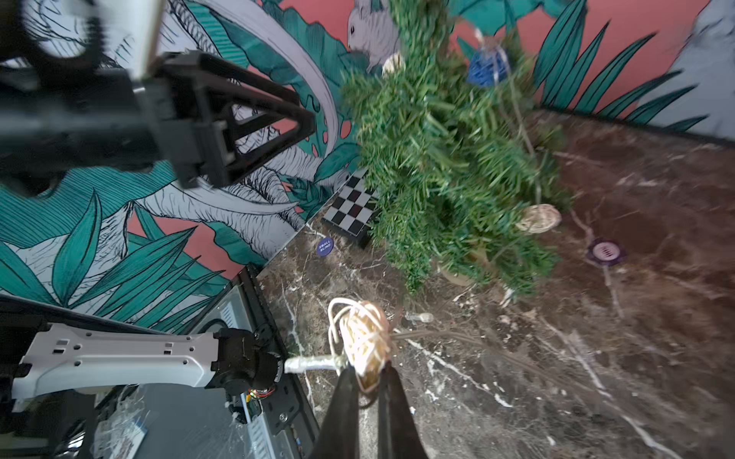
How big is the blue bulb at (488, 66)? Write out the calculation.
Physical span ≈ 3.2 cm
Edge pixels: (487, 47), (489, 86)
Apparent span = √((489 - 487)² + (86 - 47)²) = 39 px
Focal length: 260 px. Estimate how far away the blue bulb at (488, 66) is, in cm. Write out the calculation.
Depth = focal length · physical span / apparent span = 260 · 3.2 / 39 = 21.3 cm
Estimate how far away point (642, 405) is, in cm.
28.7
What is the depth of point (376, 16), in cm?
61.4
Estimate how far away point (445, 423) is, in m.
0.359
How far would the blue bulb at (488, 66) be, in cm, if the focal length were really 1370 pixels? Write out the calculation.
Depth = focal length · physical span / apparent span = 1370 · 3.2 / 39 = 112.4 cm
